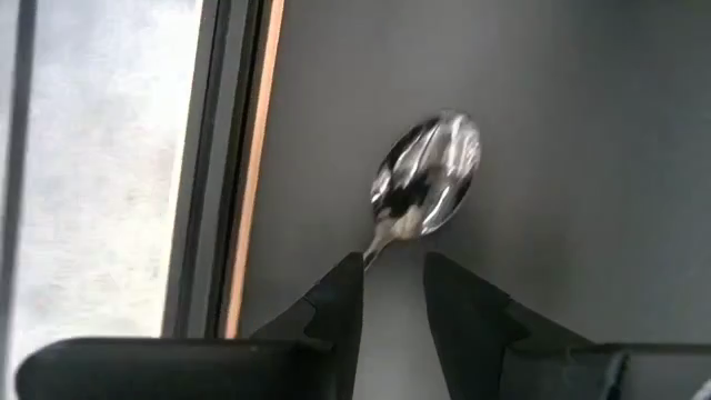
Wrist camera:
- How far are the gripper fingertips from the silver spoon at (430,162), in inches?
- about 1.8 inches
